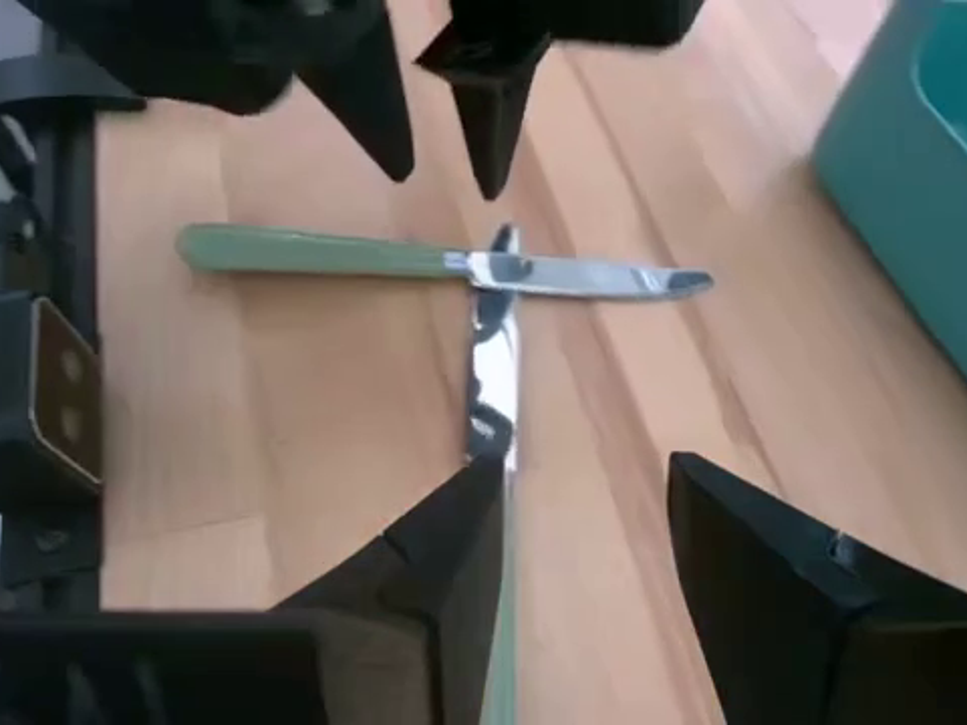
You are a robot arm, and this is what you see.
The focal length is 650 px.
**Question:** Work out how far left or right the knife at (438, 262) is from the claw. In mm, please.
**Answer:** Estimate: 44 mm left.

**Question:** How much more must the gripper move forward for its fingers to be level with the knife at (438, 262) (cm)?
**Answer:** That'd be 15.8 cm.

